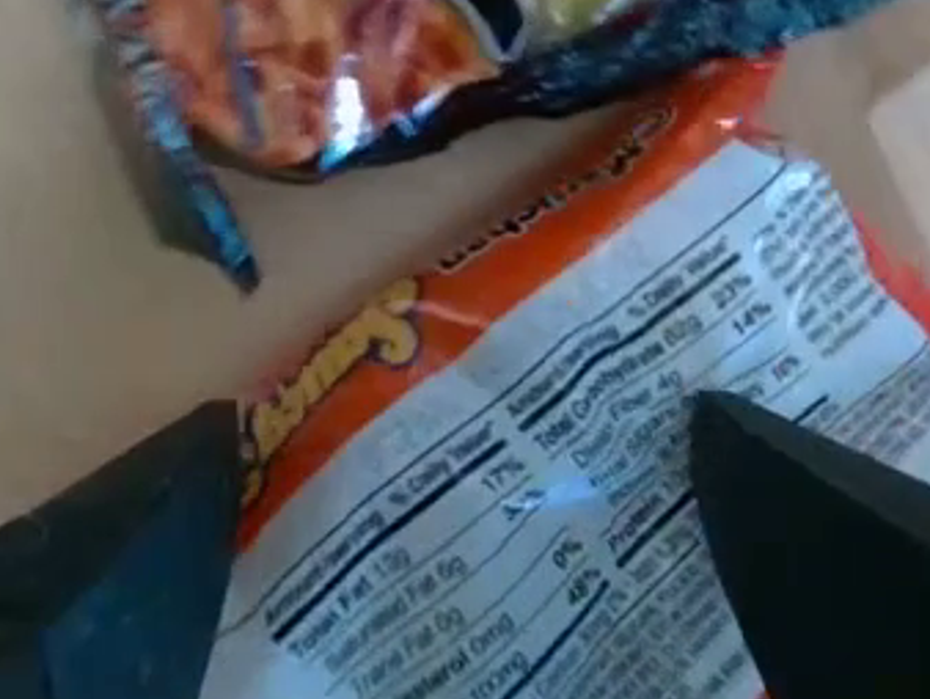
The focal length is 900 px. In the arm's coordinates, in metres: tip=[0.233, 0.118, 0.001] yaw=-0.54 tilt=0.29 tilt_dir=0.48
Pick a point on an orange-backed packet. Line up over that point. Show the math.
Orange-backed packet: pixel (667, 538)
Spot straight below the gripper: (473, 439)
Offset right in the image ≈ 0.021 m
Offset up in the image ≈ -0.010 m
Image right, in the arm's axes = (cos(yaw), sin(yaw)) = (cos(-0.54), sin(-0.54)) = (0.858, -0.514)
Image up, in the arm's axes = (-sin(yaw), cos(yaw)) = (0.514, 0.858)
Move = offset right × image right + offset up × image up = 0.021 × (0.858, -0.514) + (-0.010) × (0.514, 0.858) = (0.013, -0.019) m
New position = tip + move = (0.233, 0.118) + (0.013, -0.019) = (0.246, 0.099) m
Distance to move = √(0.013² + (-0.019)²) = 0.023 m
Lined up to begin with (within 0.02 m)? 0.023 ≥ 0.02, so no
